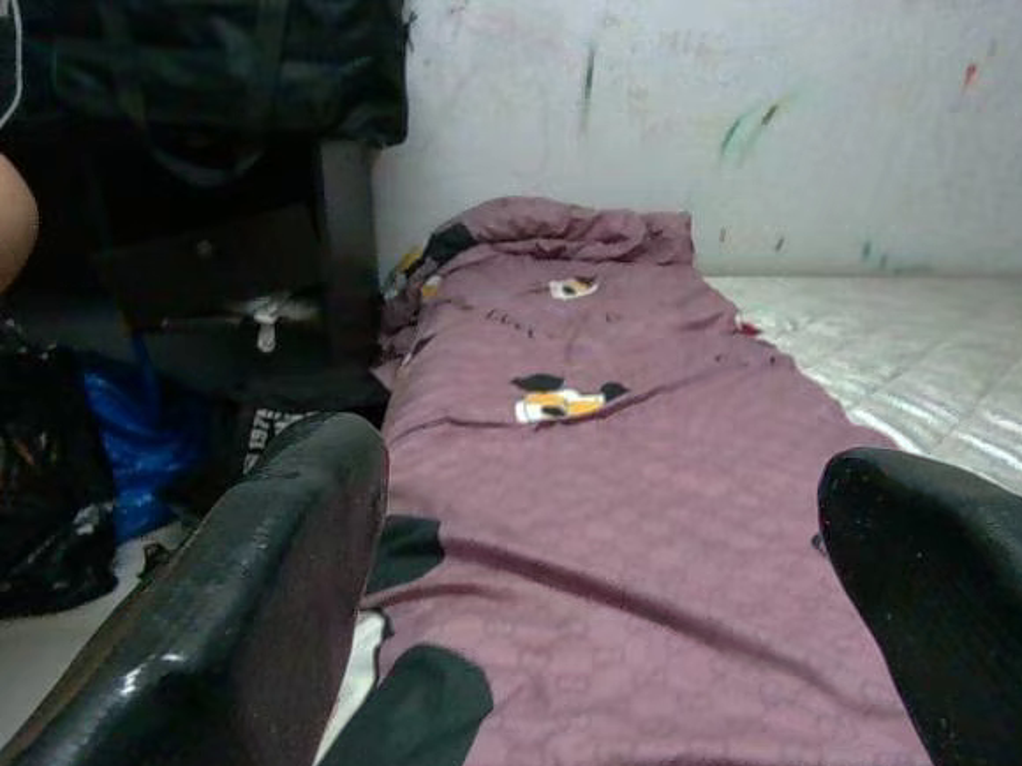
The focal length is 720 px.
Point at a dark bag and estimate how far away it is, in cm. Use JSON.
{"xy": [57, 485], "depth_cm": 102.3}
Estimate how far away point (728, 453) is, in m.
0.579
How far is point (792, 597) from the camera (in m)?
0.396
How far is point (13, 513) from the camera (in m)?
0.971
